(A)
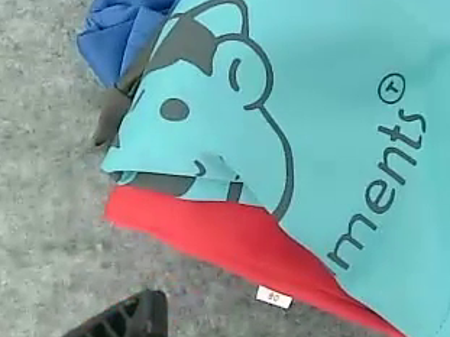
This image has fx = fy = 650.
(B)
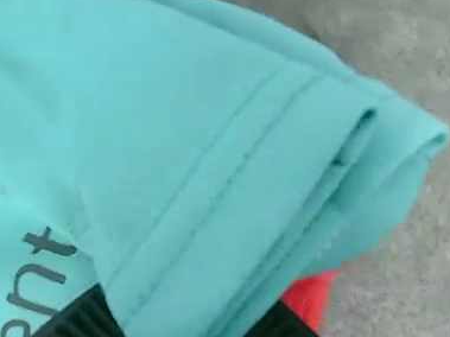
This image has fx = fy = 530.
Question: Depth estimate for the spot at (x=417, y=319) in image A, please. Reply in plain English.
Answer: The picture puts the spot at (x=417, y=319) in image A at a depth of 24.3 centimetres.

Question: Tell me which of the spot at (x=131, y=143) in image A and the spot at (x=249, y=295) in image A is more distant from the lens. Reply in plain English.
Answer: Given the spot at (x=131, y=143) in image A and the spot at (x=249, y=295) in image A, the farther one from the lens is the spot at (x=249, y=295) in image A.

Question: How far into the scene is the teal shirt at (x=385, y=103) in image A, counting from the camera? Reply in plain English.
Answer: The camera depth at the teal shirt at (x=385, y=103) in image A is 24.8 centimetres.

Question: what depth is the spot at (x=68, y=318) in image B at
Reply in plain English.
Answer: From the lens, the spot at (x=68, y=318) in image B is about 10.2 centimetres away.

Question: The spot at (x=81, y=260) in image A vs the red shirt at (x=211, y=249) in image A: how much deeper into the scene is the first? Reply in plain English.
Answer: The spot at (x=81, y=260) in image A is farther from the camera than the red shirt at (x=211, y=249) in image A by 5.6 centimetres.

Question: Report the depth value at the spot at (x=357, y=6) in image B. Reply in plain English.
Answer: The estimated depth of the spot at (x=357, y=6) in image B from the camera is 26.1 centimetres.

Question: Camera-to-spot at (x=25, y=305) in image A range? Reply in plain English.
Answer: From where the picture was taken, the spot at (x=25, y=305) in image A is about 30.1 centimetres away.

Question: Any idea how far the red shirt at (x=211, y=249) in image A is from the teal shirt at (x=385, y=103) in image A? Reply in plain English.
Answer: The Euclidean distance from the red shirt at (x=211, y=249) in image A to the teal shirt at (x=385, y=103) in image A measures 8.6 centimetres.

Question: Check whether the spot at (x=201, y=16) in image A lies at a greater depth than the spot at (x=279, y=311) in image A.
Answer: No

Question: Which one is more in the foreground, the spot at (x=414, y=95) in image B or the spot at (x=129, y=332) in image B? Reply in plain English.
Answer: Of the spot at (x=414, y=95) in image B and the spot at (x=129, y=332) in image B, the one in front from the camera's view is the spot at (x=129, y=332) in image B.

